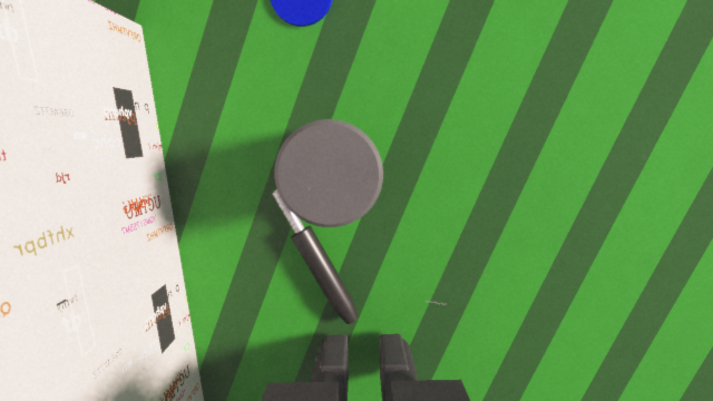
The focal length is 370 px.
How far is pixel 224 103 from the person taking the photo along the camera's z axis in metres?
0.136

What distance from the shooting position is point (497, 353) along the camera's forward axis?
6.04 inches

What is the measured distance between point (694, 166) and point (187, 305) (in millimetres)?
201

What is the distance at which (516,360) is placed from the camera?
0.154m

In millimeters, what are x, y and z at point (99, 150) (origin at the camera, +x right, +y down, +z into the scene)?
(-72, -14, 105)

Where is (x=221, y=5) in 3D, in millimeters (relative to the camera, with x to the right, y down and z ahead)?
(-47, -68, 131)

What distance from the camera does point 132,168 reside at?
0.392ft

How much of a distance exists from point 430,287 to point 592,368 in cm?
7.6

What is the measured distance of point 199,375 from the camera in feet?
0.511

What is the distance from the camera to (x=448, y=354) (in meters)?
0.154

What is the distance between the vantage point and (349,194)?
99mm

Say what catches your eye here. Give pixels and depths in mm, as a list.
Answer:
- cylinder [329,173]: 98 mm
- plug [320,266]: 138 mm

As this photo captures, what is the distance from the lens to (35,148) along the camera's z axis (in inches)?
3.32
